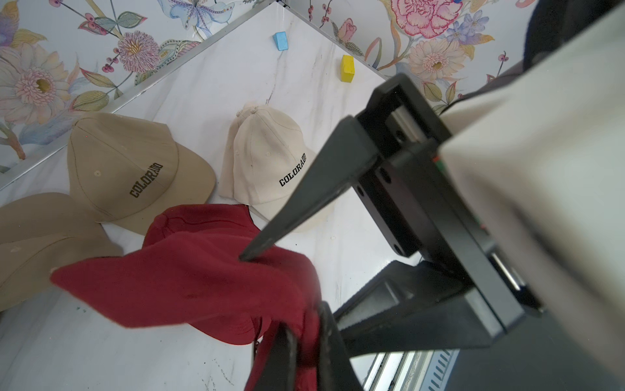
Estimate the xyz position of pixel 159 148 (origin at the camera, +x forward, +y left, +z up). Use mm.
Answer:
(420, 287, 75)

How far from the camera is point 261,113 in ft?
1.25

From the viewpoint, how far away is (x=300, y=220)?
3.75 inches

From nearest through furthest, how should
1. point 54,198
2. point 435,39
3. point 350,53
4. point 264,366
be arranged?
point 264,366, point 54,198, point 435,39, point 350,53

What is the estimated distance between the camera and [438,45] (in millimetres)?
563

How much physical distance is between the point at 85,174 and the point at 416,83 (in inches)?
31.06

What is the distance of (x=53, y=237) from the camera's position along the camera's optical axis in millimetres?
323

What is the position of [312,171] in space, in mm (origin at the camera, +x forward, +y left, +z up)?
(92, -1, 7)

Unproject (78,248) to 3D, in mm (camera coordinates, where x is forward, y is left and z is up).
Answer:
(327, 345, -81)

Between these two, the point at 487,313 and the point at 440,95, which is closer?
the point at 487,313

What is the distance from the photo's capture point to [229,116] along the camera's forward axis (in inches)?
20.09

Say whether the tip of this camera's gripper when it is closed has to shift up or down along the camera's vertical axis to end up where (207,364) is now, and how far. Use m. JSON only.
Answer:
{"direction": "down", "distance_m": 0.212}

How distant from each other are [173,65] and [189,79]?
0.245 ft

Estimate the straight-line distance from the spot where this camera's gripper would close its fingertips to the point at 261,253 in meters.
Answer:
0.03

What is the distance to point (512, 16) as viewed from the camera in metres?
0.45

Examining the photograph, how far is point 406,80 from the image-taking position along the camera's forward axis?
0.300 feet

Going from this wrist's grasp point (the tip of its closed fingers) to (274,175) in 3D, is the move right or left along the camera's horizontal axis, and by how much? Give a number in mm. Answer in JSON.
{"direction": "left", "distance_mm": 62}

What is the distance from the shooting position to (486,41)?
0.50 meters

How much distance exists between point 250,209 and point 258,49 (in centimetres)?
42.7

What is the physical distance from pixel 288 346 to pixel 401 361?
1.472 ft

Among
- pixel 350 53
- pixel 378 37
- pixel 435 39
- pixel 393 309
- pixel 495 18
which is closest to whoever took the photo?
pixel 393 309

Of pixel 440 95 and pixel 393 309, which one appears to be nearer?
pixel 393 309

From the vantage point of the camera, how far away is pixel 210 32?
61.4 centimetres

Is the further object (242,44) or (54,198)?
(242,44)

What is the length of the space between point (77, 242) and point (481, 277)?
48.8 cm

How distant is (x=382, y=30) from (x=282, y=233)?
718 mm

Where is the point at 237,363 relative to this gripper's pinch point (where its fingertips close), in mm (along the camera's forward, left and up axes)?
(266, 119, -216)
